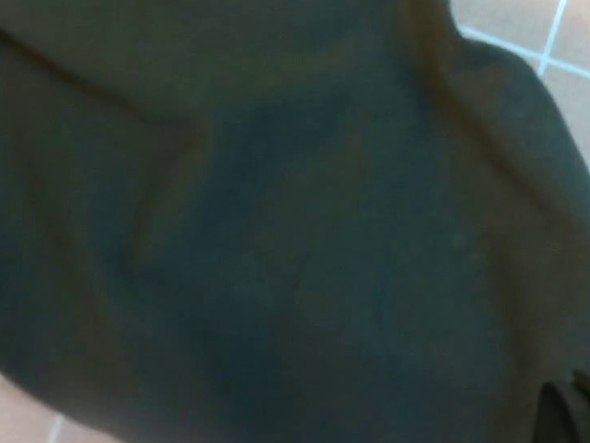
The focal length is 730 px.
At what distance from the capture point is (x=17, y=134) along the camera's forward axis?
0.965 feet

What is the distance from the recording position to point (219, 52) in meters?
0.30

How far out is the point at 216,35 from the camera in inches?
11.79

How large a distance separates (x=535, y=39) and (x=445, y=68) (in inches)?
1.91

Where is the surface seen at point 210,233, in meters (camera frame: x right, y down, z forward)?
(-0.034, 0.005, 0.294)

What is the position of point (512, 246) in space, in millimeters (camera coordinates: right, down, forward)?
(87, 10, 289)

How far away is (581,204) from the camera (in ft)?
0.92

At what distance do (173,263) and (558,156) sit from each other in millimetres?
156

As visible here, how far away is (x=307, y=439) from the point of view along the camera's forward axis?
289 millimetres

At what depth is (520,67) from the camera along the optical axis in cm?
28.8

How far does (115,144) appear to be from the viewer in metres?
0.30

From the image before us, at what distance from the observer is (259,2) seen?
30.1cm

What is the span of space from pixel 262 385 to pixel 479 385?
8.7cm

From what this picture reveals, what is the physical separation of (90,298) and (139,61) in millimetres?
96

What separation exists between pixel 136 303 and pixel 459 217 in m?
0.13

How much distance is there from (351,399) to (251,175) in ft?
0.32

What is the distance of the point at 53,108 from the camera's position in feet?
0.97

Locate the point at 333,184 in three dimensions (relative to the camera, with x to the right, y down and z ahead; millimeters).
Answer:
(16, -15, 297)
